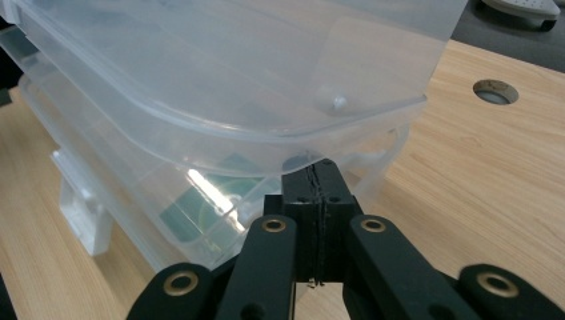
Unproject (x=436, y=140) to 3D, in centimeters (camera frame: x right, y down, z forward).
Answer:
(17.1, -2.1, 32.0)

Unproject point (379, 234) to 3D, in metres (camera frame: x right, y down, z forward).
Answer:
(0.023, 0.017, 0.068)

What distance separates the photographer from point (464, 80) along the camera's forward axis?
0.38 metres

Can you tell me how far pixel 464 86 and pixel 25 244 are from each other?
52.3 centimetres

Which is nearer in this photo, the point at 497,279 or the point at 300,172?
the point at 497,279

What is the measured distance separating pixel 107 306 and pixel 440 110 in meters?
0.40

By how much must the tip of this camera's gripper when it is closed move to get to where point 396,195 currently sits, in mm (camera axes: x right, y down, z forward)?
(102, 28, 169)

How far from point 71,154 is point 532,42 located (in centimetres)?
185.7

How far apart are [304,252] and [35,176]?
38.8cm

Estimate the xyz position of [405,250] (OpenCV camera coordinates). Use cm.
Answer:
(2.7, 1.9, 6.2)

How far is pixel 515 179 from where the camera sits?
0.28 m

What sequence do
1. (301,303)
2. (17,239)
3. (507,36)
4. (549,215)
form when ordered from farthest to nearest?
(507,36) → (17,239) → (549,215) → (301,303)

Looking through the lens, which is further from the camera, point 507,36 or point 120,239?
point 507,36

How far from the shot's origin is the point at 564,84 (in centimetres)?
35.6

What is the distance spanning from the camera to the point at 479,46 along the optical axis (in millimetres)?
1393

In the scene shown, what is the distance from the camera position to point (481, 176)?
11.26 inches

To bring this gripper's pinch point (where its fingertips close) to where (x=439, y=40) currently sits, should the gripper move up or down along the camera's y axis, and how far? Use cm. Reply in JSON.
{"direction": "up", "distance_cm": 7.3}

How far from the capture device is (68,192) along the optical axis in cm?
23.1

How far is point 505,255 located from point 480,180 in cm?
7.5

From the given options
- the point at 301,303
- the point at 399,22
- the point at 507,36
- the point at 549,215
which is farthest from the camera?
the point at 507,36

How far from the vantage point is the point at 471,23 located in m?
1.52

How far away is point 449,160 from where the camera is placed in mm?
302

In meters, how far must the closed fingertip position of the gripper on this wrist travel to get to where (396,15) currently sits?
0.11

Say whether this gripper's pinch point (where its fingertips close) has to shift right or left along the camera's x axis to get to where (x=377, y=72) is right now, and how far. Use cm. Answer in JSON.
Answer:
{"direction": "right", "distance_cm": 4.6}

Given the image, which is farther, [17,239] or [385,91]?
[17,239]

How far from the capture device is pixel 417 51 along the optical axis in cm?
16.2

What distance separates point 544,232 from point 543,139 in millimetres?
118
